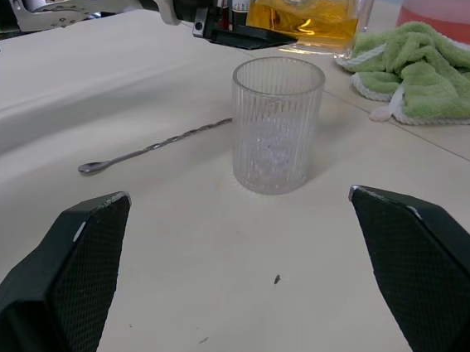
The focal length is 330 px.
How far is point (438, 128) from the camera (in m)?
0.337
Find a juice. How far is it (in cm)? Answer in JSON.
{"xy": [450, 12], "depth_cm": 39.4}
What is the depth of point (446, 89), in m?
0.336
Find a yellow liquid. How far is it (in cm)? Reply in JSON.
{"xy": [324, 25], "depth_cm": 26.5}
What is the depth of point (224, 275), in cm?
22.7
